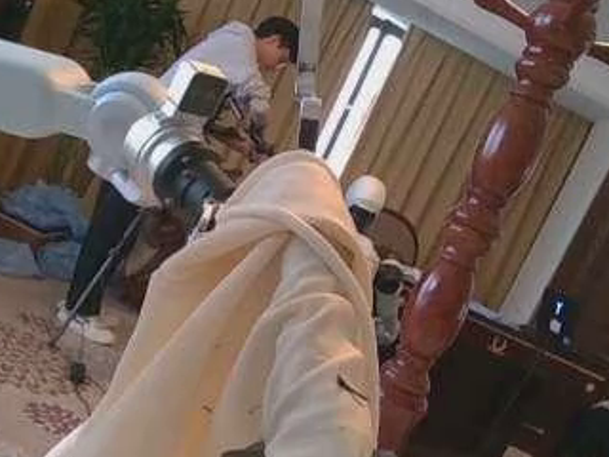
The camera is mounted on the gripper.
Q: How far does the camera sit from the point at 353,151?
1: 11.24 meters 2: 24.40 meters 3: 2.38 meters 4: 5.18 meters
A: 4
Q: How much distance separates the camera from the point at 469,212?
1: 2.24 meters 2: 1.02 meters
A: 2
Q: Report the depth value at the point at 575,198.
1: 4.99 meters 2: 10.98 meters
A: 1
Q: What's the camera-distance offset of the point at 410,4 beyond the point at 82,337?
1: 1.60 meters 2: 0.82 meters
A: 1
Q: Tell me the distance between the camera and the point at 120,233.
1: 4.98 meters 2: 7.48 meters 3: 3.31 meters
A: 3
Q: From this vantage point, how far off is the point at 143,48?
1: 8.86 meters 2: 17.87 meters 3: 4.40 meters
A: 3
